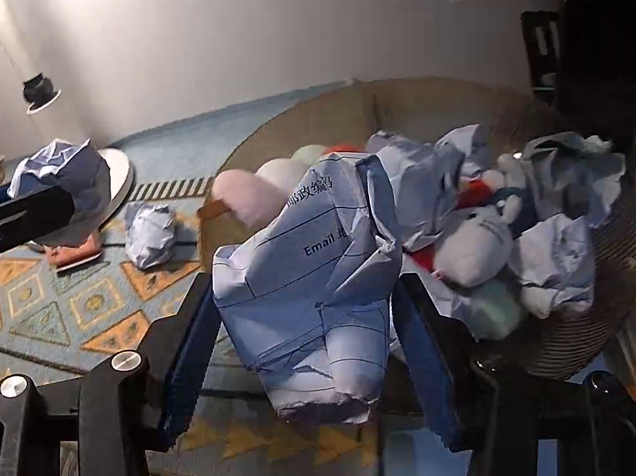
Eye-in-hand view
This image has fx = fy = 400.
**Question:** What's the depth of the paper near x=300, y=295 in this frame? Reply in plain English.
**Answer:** About 4.2 inches.

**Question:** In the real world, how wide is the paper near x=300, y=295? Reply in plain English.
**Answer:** Probably around 2.0 inches.

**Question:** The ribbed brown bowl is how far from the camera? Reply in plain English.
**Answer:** It's about 13.1 inches away.

